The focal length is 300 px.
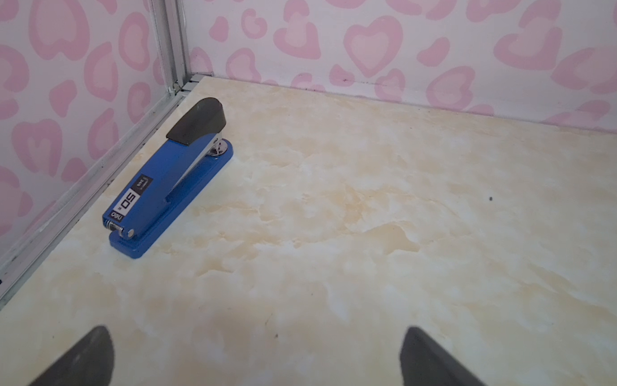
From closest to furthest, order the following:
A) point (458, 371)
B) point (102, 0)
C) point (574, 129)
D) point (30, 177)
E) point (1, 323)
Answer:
point (458, 371) < point (1, 323) < point (30, 177) < point (102, 0) < point (574, 129)

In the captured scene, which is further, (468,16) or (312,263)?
(468,16)

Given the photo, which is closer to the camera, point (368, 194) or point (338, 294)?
point (338, 294)

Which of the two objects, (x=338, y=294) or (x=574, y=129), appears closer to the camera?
(x=338, y=294)

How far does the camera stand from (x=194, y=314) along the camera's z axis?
0.667 feet

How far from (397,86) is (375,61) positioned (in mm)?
49

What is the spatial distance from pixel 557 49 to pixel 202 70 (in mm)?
476

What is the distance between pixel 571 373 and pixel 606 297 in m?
0.075

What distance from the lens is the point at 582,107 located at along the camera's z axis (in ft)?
1.468

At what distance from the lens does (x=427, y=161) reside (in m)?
0.348

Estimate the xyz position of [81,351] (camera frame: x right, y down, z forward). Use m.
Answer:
(-0.060, 0.040, 0.073)

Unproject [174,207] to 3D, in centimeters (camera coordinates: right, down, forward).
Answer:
(-11.9, 1.2, 25.0)

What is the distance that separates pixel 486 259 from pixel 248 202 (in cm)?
19.8

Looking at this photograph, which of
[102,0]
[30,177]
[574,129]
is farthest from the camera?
[574,129]

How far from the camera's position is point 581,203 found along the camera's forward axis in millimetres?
329

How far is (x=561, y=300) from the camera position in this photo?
0.839ft

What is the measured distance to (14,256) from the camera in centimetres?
24.8

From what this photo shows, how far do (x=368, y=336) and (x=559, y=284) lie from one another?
0.155 m

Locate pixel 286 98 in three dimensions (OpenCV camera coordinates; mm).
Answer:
(-33, -123, 411)

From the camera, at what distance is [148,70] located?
1.342ft

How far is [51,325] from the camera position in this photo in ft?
0.597

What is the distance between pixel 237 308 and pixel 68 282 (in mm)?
129

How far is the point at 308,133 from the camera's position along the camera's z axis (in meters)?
0.362
